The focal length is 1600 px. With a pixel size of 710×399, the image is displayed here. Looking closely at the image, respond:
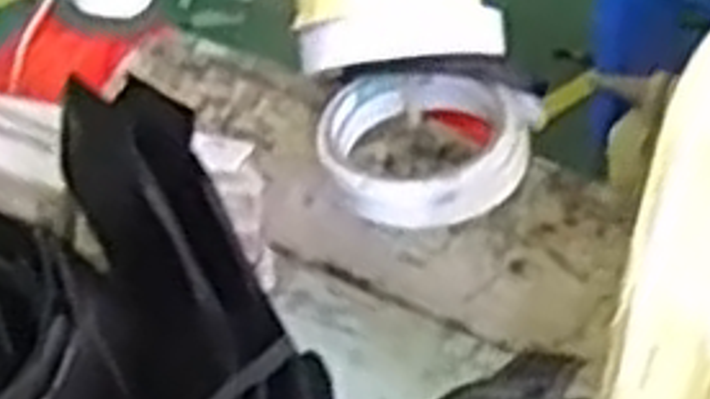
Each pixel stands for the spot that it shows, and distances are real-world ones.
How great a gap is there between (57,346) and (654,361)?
0.681ft

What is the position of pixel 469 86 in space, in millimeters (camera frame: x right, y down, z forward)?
(53, -52, 738)

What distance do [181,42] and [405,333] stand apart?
19.6 cm

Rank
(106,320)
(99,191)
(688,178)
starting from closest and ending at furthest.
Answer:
(688,178) → (106,320) → (99,191)

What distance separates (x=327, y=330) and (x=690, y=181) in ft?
0.86

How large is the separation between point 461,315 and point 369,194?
9.7 centimetres

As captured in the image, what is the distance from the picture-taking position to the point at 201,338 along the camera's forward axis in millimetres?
603

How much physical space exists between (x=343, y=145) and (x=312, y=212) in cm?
7.6

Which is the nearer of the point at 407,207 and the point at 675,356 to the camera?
the point at 675,356

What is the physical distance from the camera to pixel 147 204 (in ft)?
2.08

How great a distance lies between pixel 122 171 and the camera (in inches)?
25.62

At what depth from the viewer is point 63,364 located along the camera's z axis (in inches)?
21.95

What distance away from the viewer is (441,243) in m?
0.77

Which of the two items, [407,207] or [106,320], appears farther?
[407,207]

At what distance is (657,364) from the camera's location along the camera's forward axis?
558 mm

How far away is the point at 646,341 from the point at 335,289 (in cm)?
25.9

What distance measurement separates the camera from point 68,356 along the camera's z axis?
0.56 metres

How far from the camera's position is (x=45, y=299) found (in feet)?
1.89

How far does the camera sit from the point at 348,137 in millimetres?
750

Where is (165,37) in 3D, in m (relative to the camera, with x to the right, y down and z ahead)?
(-0.098, -0.084, 0.830)

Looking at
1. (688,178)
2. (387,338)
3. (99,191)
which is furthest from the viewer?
(387,338)

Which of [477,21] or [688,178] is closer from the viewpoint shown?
[688,178]

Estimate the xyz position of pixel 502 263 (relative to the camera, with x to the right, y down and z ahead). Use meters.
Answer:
(0.068, 0.030, 0.735)
